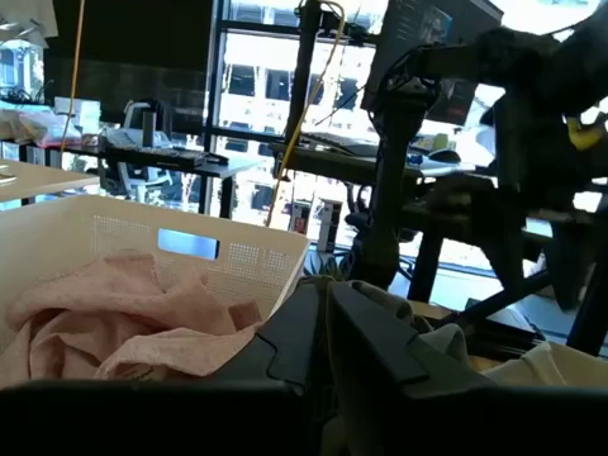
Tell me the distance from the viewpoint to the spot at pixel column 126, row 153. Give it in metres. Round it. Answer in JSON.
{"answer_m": 2.1}

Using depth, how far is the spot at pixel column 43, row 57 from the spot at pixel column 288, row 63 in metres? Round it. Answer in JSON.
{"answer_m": 1.9}

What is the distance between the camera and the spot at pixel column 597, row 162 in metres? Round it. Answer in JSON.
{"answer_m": 0.3}

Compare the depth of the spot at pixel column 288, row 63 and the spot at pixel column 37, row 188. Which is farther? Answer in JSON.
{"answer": "spot at pixel column 288, row 63"}

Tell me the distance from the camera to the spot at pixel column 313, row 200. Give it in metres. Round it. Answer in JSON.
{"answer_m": 3.3}

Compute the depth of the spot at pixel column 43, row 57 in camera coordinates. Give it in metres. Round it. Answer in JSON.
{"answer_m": 3.1}

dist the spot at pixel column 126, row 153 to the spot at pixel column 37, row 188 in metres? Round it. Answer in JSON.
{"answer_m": 1.0}

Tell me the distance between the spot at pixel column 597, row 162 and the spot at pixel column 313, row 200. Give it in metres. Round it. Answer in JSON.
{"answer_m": 3.0}

